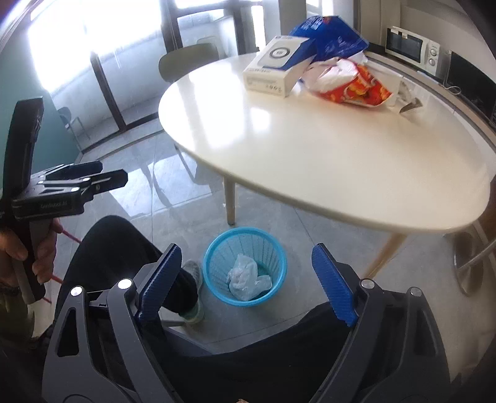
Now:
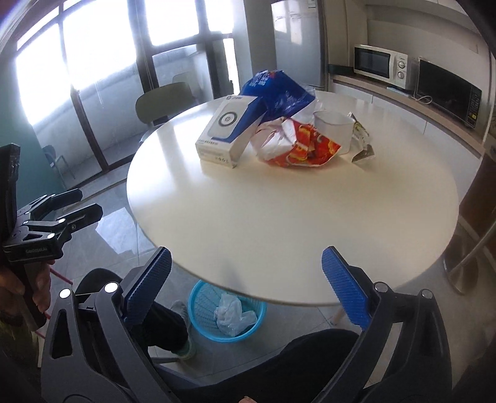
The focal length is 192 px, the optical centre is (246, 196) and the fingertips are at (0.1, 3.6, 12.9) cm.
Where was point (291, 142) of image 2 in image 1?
[352, 74]
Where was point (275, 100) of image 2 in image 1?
[326, 44]
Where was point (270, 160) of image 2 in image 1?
[325, 93]
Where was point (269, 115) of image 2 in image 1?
[319, 57]
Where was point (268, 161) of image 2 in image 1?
[322, 95]
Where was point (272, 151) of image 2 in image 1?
[331, 82]
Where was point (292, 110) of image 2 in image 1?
[345, 54]
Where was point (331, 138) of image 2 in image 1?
[383, 84]
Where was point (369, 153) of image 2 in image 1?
[417, 105]
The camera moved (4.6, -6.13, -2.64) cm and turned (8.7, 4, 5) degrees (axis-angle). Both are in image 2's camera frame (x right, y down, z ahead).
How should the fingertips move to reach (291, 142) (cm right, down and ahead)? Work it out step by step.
Match in image 1: (352, 74)
Lens distortion: too large to triangulate
Estimated depth ~ 22.1 cm
Right of the camera ~ 5.4 cm
Down from the camera ~ -6.5 cm
Offset = (right, down, depth) - fingertips = (5.4, -6.5, 22.1) - (0.1, 3.6, 12.9) = (5.3, -10.1, 9.2) cm
Between the fingers? no
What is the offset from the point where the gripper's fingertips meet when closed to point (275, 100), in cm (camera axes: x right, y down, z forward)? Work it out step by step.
Match in image 1: (326, 44)
Lens distortion: too large to triangulate
Estimated depth ~ 28.9 cm
Right of the camera ~ 4.8 cm
Down from the camera ~ -16.0 cm
Offset = (right, down, depth) - fingertips = (4.8, -16.0, 28.9) - (0.1, 3.6, 12.9) = (4.7, -19.6, 16.0) cm
Between the fingers? no
